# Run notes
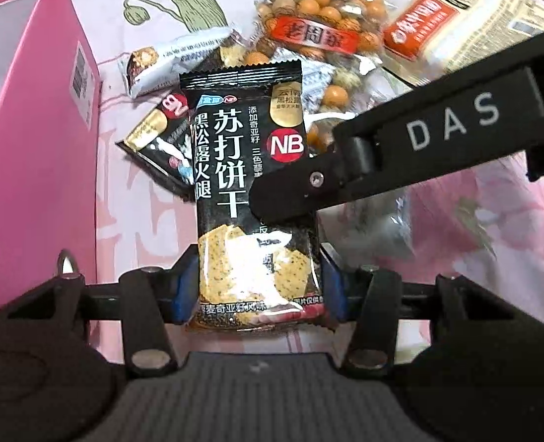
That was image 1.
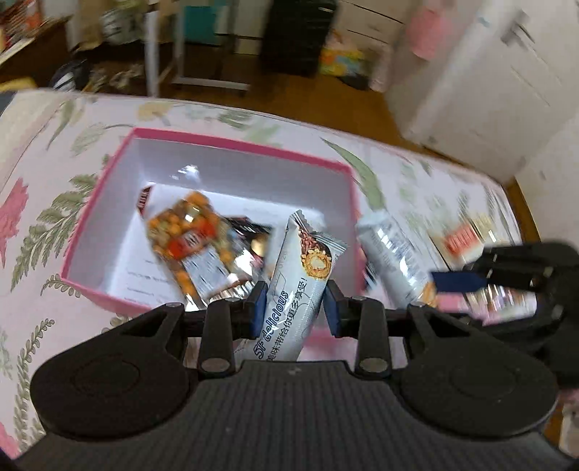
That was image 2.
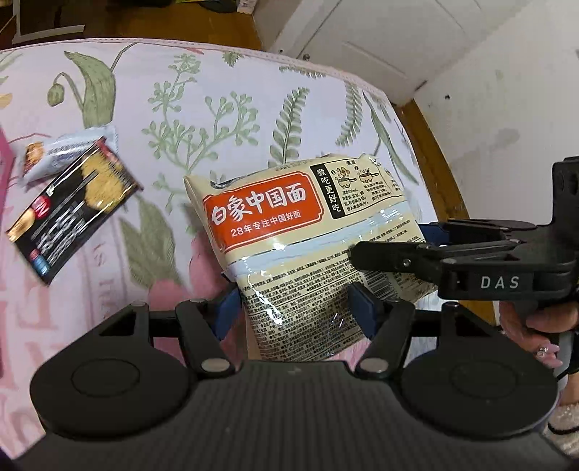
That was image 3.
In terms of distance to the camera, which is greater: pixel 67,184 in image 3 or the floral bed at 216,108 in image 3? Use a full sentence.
Out of pixel 67,184 in image 3 and the floral bed at 216,108 in image 3, the one further from the camera is the floral bed at 216,108 in image 3.
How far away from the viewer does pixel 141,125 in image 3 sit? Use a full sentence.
The distance between the lens and pixel 141,125 in image 3 is 22 cm.
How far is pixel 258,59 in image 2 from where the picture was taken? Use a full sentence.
Pixel 258,59 in image 2 has a depth from the camera of 144 cm.
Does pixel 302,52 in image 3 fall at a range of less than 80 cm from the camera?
no
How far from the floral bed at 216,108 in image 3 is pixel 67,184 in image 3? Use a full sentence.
Going straight from pixel 67,184 in image 3 to the floral bed at 216,108 in image 3 covers 18 cm.
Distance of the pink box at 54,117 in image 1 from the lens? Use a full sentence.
The depth of the pink box at 54,117 in image 1 is 16 cm.
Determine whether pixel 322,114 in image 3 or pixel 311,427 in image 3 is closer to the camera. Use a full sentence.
From the camera's viewpoint, the closer of pixel 322,114 in image 3 and pixel 311,427 in image 3 is pixel 311,427 in image 3.
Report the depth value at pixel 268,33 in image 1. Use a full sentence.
Pixel 268,33 in image 1 is at a depth of 22 cm.
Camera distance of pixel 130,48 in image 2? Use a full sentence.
Pixel 130,48 in image 2 is at a depth of 110 cm.
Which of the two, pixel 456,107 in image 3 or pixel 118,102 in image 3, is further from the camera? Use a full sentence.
Between pixel 456,107 in image 3 and pixel 118,102 in image 3, the object deeper in the scene is pixel 456,107 in image 3.
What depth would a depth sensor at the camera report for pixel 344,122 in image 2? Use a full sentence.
Looking through the camera, pixel 344,122 in image 2 is about 131 cm away.
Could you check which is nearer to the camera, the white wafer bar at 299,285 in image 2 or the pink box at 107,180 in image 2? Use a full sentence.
From the camera's viewpoint, the closer of the white wafer bar at 299,285 in image 2 and the pink box at 107,180 in image 2 is the white wafer bar.
